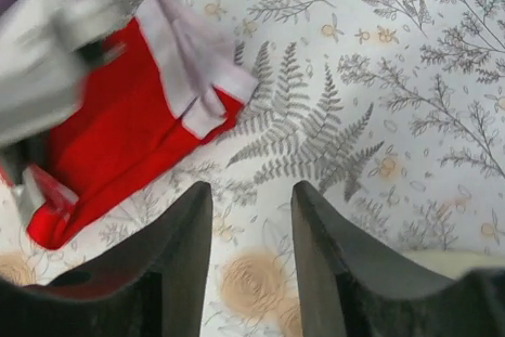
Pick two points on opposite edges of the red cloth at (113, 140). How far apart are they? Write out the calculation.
Physical size ≈ 18.6 cm
Opposite edges: (27, 230), (218, 33)
Apparent size = √((218 − 27)² + (230 − 33)²) = 274 px
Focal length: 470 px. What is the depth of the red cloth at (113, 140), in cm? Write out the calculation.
Depth = focal length × physical size ÷ apparent size = 470 × 18.6 ÷ 274 = 31.9 cm
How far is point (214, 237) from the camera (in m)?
0.32
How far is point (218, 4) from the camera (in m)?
0.35
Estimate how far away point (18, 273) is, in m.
0.33
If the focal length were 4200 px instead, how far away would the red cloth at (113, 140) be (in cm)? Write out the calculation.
Depth = focal length × physical size ÷ apparent size = 4200 × 18.6 ÷ 274 = 285.1 cm
